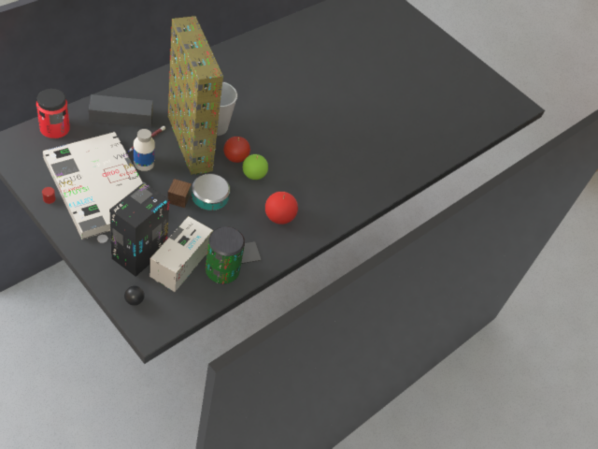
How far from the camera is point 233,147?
1.830 m

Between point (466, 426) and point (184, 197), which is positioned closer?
point (184, 197)

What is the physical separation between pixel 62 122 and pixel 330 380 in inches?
33.34

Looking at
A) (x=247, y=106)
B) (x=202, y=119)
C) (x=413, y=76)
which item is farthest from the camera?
(x=413, y=76)

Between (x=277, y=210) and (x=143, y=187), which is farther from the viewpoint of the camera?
(x=277, y=210)

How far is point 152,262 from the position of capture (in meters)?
1.588

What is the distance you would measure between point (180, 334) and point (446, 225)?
1.863 feet

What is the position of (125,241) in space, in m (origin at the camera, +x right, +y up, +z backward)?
(-0.346, -0.034, -1.561)

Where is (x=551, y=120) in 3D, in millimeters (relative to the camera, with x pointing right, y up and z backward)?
(1122, 462, -3474)

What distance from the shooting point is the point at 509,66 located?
366.1 cm

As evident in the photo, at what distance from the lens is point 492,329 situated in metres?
2.732

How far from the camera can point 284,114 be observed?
2000mm

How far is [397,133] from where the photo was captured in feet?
6.643

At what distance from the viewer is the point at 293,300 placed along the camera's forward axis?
267.2 centimetres

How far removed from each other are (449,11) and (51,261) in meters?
2.326

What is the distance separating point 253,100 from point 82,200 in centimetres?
54.3

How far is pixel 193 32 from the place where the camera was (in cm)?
168.1

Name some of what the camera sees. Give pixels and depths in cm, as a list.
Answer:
- book [92, 180]: 173.8 cm
- bottle [144, 151]: 175.8 cm
